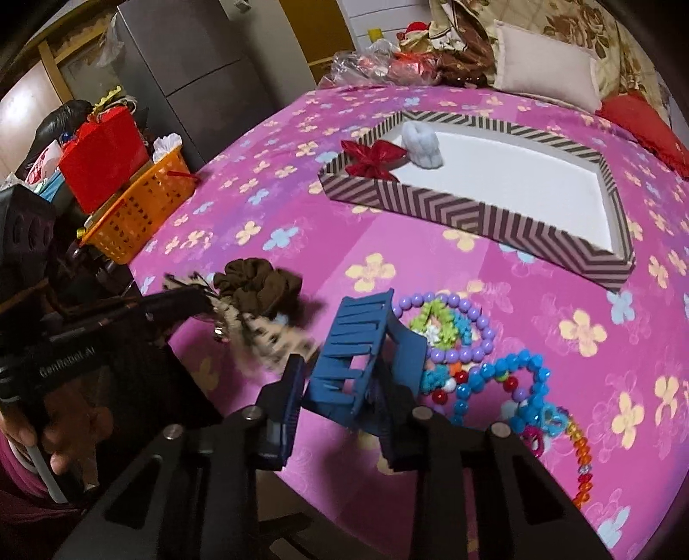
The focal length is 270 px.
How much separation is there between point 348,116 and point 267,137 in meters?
0.229

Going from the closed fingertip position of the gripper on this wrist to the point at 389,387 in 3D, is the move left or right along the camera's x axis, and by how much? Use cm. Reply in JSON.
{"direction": "right", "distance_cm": 1.9}

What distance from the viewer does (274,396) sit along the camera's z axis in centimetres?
8.7

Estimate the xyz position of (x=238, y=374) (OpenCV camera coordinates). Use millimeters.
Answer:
(-77, 65, 201)

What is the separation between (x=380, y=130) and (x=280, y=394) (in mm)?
378

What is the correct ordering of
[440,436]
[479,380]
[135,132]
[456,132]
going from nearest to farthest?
[440,436] → [479,380] → [456,132] → [135,132]

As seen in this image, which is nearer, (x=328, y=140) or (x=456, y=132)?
(x=456, y=132)

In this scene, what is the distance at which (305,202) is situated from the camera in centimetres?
31.9

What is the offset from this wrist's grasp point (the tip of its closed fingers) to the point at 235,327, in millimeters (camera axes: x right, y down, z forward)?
(-62, -16, 29)

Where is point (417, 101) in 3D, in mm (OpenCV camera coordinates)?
(199, -452, 469)

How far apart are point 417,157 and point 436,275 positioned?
0.173 m

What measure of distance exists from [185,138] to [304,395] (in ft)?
4.532

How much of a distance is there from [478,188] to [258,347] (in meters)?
0.266

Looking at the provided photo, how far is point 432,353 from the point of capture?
0.481ft

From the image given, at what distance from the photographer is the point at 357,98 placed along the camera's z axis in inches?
23.91

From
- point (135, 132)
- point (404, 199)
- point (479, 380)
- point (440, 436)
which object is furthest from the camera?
point (135, 132)

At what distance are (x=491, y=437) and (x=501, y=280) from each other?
0.150 meters

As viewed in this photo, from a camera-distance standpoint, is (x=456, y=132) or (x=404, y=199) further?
(x=456, y=132)

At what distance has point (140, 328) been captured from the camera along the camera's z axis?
0.390 ft

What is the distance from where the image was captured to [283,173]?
1.312 feet

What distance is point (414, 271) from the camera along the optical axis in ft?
0.673

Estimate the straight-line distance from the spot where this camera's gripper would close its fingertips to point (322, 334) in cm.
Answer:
7.1

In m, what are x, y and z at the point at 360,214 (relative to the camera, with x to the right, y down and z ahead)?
(0.030, -0.086, 0.271)

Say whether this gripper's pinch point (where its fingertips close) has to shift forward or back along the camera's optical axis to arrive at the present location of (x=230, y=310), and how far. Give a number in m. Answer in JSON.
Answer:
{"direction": "forward", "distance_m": 0.032}

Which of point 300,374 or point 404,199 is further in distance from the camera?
point 404,199

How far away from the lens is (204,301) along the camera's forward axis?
15.6 cm

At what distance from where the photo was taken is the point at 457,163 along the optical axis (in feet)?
0.899
